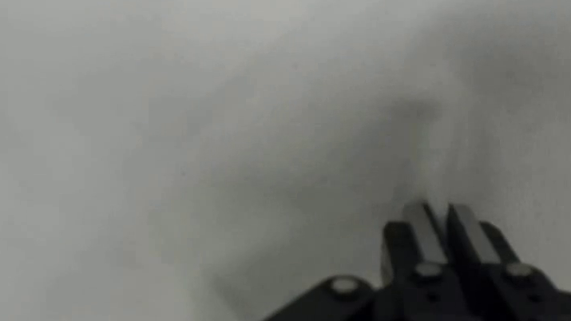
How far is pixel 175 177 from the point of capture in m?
0.220

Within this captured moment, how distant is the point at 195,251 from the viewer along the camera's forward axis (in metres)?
0.220

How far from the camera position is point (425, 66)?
179 millimetres

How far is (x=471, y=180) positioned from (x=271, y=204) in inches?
2.72

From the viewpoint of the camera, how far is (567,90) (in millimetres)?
172

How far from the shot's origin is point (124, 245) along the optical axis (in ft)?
0.748

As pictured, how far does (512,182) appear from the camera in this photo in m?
0.173

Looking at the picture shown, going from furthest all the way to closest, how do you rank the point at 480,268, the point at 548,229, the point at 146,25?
the point at 146,25, the point at 548,229, the point at 480,268

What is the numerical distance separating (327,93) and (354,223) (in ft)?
0.145

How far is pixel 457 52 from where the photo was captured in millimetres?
176

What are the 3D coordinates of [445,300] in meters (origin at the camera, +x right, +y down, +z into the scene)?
(0.032, 0.028, 0.116)

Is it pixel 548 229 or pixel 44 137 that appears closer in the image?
pixel 548 229

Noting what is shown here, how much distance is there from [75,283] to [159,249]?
0.039m

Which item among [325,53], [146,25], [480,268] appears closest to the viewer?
[480,268]

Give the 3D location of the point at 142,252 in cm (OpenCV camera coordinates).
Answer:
(-5.4, 3.5, 22.6)

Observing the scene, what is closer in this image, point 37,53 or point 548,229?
point 548,229

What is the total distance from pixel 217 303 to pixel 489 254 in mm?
113

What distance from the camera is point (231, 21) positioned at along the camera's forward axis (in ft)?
0.691

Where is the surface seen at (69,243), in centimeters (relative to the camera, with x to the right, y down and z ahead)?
(-8.4, 3.3, 23.4)

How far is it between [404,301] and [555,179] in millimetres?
83

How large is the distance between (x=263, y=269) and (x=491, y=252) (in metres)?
0.093

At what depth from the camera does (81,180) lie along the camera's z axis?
23.0cm

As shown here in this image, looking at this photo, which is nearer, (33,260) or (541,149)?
(541,149)
